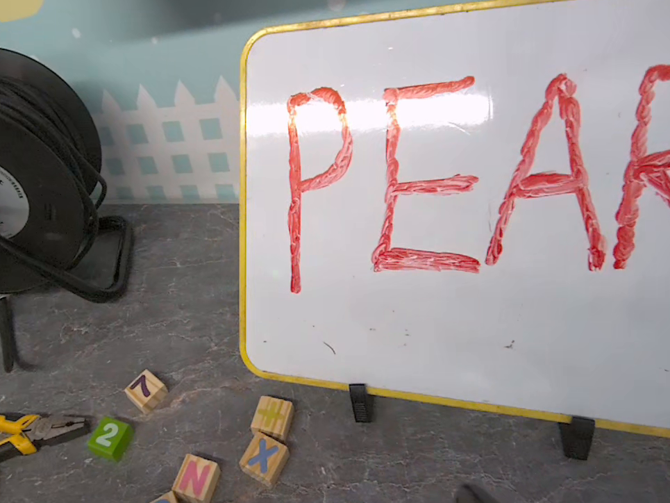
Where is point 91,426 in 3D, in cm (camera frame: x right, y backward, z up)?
(-23.6, -41.1, -16.0)

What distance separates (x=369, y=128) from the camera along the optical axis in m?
0.385

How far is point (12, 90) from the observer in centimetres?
43.9

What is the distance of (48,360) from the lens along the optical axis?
0.468 metres

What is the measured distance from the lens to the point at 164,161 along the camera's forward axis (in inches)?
26.70

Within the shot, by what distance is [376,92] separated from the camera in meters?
0.381

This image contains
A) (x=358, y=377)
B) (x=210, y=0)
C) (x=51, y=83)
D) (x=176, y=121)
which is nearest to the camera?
(x=358, y=377)

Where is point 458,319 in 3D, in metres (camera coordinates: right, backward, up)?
(0.090, -0.397, -0.050)

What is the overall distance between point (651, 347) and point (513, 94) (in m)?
0.190

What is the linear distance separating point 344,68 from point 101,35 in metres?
0.390

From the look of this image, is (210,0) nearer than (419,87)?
No

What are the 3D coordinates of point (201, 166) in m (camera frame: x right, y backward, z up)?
(-0.205, -0.680, 0.121)

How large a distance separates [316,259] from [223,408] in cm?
16.1

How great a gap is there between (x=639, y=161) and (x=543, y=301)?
10.4 centimetres

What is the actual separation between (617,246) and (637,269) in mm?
19

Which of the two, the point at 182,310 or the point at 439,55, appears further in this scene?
the point at 182,310

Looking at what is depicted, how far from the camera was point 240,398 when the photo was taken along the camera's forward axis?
17.13 inches

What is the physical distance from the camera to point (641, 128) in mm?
368

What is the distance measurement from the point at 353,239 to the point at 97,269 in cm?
37.4

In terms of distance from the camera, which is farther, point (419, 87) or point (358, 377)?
point (358, 377)

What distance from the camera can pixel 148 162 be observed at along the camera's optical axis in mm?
683

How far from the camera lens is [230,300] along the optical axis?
528mm

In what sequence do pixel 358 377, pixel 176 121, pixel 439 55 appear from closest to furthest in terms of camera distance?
1. pixel 439 55
2. pixel 358 377
3. pixel 176 121
